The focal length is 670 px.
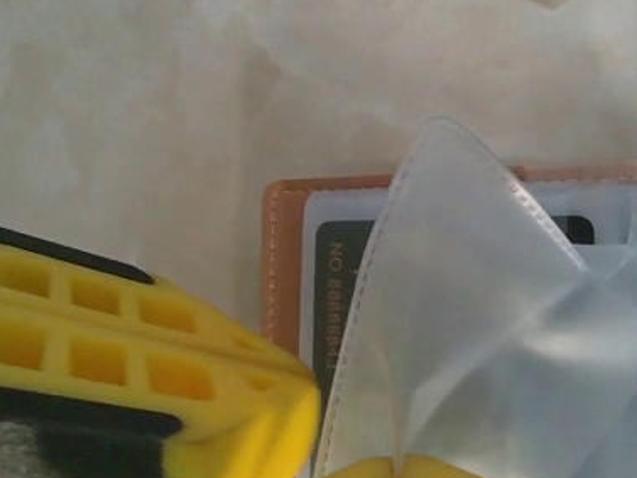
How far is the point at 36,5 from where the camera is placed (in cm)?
20.3

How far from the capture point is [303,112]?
0.15 metres

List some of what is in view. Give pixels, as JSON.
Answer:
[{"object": "thin clear plastic sleeve leaf", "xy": [472, 284]}]

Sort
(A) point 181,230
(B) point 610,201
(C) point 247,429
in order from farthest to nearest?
(A) point 181,230 > (B) point 610,201 > (C) point 247,429

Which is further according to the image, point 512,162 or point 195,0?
point 195,0

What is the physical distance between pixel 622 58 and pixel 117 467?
10.9 centimetres

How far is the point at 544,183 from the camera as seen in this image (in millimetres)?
126

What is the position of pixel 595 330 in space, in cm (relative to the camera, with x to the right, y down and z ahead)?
(4.7, 1.6, 10.9)

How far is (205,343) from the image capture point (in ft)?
0.36

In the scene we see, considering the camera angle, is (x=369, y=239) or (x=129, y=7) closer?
(x=369, y=239)

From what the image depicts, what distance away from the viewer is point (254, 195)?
15.9 cm

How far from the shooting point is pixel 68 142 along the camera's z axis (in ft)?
0.63

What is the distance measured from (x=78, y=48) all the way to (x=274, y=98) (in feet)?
0.23

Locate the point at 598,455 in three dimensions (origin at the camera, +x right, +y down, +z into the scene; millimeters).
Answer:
(47, 36, 106)

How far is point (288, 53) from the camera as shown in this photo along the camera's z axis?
0.16 metres

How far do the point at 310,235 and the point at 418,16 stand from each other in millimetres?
53

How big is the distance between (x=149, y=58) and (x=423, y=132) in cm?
8.2

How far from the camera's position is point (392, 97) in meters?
0.14
